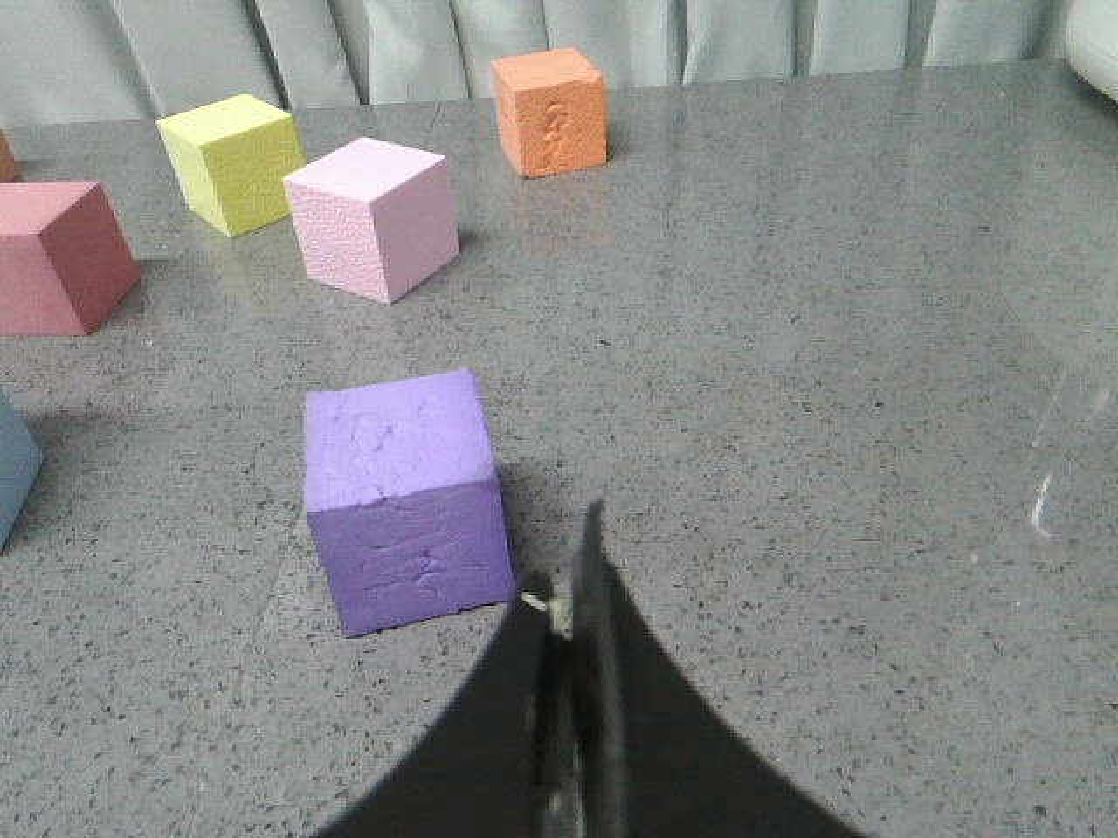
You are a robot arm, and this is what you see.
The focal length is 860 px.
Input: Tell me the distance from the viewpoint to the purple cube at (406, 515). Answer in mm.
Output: 264 mm
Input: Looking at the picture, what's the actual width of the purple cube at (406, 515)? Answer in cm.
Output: 5.6 cm
